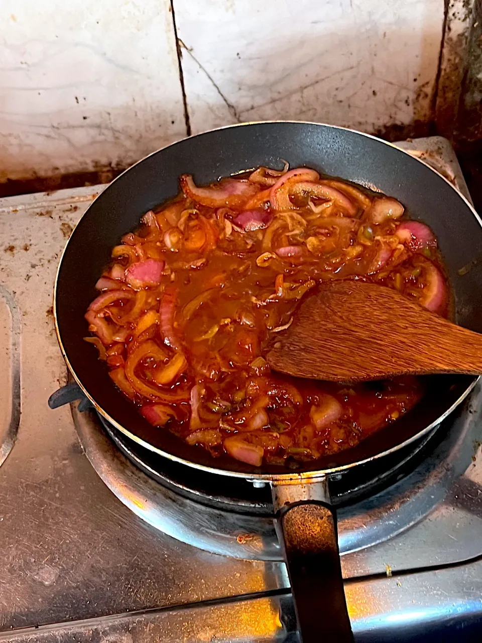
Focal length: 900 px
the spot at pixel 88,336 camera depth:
51.5 centimeters
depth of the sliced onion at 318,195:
56.7 centimeters
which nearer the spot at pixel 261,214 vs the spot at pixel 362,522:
the spot at pixel 362,522
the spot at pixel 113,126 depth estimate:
59.5 centimeters
